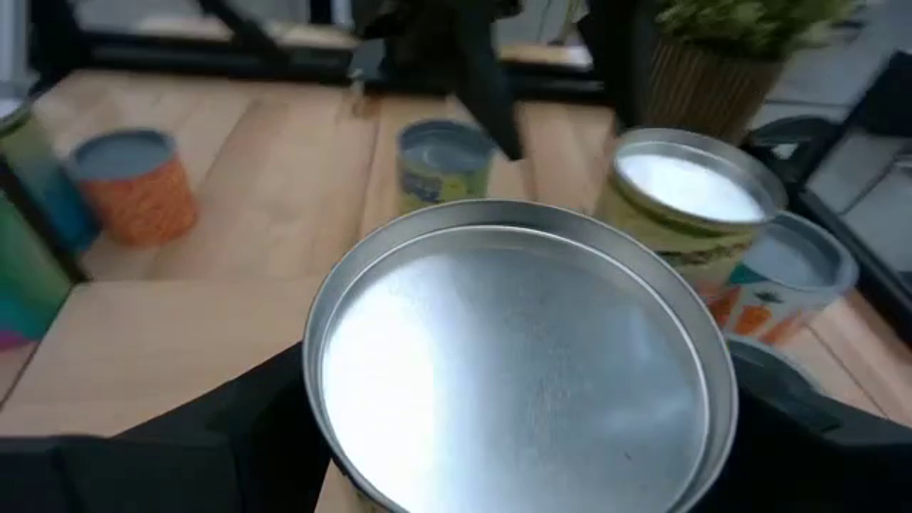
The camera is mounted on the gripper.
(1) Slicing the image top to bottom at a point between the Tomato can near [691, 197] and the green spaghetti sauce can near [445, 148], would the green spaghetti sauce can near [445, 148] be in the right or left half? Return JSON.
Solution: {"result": "left"}
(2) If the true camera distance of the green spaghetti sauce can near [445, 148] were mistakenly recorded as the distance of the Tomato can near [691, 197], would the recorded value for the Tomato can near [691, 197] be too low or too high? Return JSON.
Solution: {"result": "too high"}
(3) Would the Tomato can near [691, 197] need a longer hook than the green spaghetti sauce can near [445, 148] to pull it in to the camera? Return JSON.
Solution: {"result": "no"}
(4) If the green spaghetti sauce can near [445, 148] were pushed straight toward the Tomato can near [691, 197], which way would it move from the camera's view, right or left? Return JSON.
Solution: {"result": "right"}
